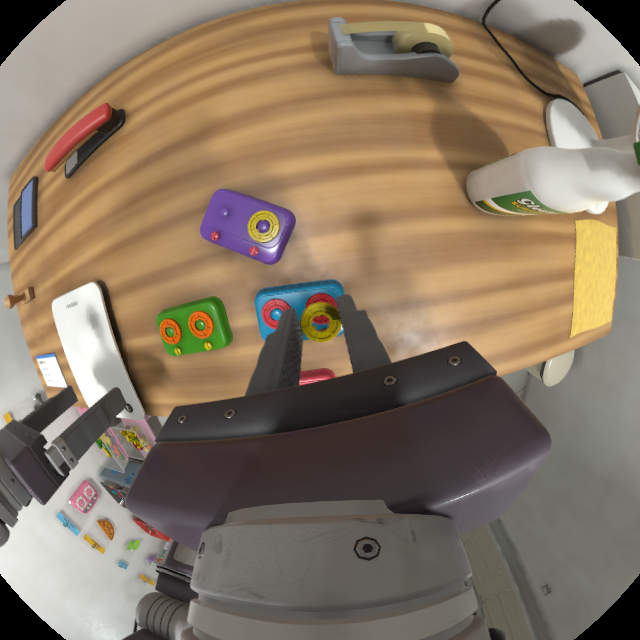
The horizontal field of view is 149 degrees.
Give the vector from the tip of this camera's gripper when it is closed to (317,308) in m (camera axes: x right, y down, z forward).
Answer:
(-0.001, -0.006, -0.003)

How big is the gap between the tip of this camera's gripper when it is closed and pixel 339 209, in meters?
0.117

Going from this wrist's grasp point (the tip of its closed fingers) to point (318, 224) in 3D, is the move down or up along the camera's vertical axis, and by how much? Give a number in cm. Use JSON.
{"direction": "up", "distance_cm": 9.2}

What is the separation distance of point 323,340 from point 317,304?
0.094 ft

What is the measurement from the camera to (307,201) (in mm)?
226

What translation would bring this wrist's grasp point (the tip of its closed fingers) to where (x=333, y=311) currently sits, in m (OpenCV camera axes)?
(0.011, -0.004, -0.004)

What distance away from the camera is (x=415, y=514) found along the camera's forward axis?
0.105ft

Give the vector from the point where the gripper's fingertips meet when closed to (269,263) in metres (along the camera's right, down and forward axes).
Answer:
(-0.049, -0.053, 0.048)

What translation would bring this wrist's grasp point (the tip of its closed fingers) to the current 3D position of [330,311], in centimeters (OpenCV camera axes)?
(0.8, -0.4, -0.2)

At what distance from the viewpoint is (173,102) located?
0.594ft

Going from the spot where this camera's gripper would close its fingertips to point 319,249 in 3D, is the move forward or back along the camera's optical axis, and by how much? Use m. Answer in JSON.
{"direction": "forward", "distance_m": 0.054}

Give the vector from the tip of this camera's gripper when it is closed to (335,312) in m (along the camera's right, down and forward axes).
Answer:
(0.012, -0.003, -0.003)

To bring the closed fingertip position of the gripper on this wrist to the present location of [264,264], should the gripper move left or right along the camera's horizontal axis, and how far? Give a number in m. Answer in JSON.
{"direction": "left", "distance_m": 0.056}

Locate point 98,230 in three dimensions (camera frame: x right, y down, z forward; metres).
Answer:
(-0.306, -0.124, 0.226)

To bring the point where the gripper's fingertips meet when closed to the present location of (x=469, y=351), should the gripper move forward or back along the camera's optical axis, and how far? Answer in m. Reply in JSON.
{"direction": "back", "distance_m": 0.120}

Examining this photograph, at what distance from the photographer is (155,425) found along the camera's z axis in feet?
4.168

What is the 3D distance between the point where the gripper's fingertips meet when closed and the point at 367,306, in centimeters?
8.8

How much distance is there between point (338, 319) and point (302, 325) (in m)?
0.027

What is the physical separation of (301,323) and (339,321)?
0.029 m

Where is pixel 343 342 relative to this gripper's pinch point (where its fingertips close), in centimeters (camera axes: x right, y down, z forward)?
(2.6, 2.7, 8.2)
